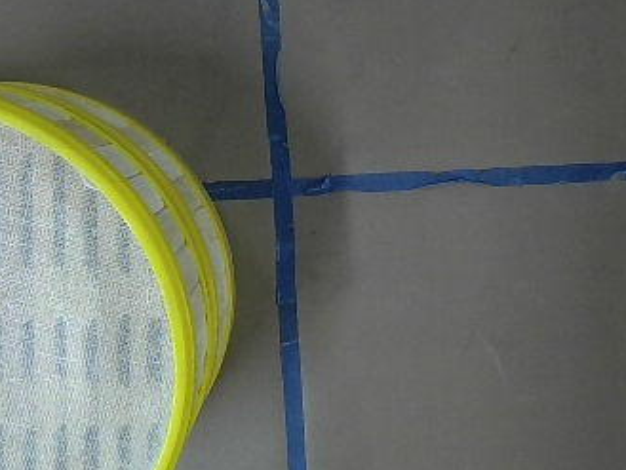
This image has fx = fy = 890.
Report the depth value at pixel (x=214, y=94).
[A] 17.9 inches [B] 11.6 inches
[A] 17.9 inches
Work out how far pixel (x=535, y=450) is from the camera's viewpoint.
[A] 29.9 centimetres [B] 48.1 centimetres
[B] 48.1 centimetres
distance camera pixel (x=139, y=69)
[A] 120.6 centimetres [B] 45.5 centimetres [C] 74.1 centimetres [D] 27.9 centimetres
[B] 45.5 centimetres
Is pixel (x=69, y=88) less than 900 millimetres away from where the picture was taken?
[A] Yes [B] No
[A] Yes
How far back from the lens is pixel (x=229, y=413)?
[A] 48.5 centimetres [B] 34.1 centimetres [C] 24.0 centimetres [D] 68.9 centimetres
[A] 48.5 centimetres
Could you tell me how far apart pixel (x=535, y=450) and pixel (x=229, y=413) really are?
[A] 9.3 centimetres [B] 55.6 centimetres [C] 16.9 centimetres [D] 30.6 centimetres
[C] 16.9 centimetres
